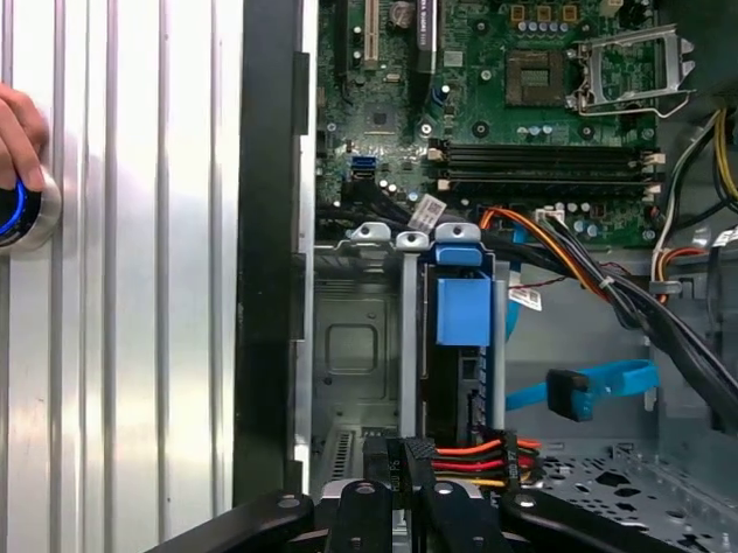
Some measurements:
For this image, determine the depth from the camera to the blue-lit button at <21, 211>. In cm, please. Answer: 31.8 cm
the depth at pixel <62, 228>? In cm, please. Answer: 34.3 cm
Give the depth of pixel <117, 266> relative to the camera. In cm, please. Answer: 34.1 cm
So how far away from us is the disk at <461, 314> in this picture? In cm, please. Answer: 18.1 cm
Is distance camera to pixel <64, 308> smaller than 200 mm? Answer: no
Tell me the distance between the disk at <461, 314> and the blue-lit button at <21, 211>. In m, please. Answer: 0.316 m
